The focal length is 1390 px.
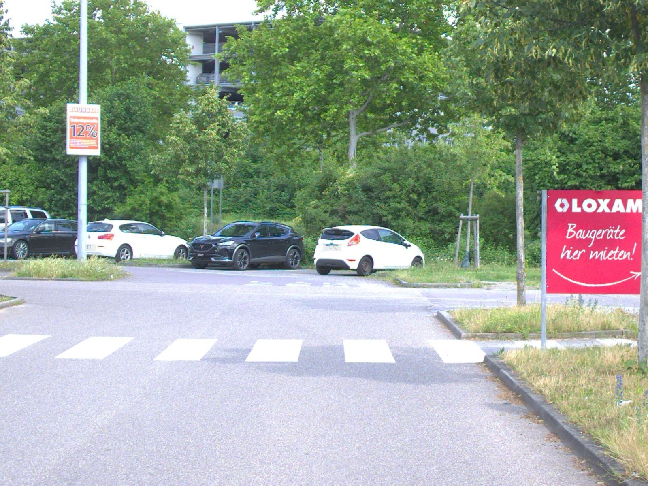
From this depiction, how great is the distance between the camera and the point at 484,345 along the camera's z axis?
16.0 meters

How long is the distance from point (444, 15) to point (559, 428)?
5350 cm

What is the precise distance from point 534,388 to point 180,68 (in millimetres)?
60518

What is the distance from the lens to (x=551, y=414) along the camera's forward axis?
406 inches

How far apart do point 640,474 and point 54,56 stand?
61.3m

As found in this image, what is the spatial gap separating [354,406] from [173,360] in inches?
145

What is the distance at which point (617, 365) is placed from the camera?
490 inches

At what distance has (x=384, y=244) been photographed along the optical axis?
1559 inches

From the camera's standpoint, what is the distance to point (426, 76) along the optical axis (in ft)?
182

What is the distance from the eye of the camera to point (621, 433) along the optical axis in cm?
851

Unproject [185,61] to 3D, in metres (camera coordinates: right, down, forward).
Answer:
(-6.79, -8.82, 67.95)

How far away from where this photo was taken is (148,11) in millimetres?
68481

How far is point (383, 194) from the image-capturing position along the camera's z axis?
165ft

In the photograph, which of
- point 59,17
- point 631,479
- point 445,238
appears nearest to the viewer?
point 631,479

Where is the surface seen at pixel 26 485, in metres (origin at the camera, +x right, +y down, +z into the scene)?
(-1.65, 1.34, 7.75)

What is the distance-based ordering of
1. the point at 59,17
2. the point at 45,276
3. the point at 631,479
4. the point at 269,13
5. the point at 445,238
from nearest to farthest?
the point at 631,479
the point at 45,276
the point at 445,238
the point at 269,13
the point at 59,17

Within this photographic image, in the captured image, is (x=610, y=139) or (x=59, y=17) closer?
(x=610, y=139)

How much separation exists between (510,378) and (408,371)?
1121 millimetres

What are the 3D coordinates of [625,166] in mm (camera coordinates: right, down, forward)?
(9380, -2368, 43002)

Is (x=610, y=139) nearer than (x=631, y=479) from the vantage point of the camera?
No

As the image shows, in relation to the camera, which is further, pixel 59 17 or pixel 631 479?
pixel 59 17

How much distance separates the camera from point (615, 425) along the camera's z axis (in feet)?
29.7

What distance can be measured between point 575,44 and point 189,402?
417cm
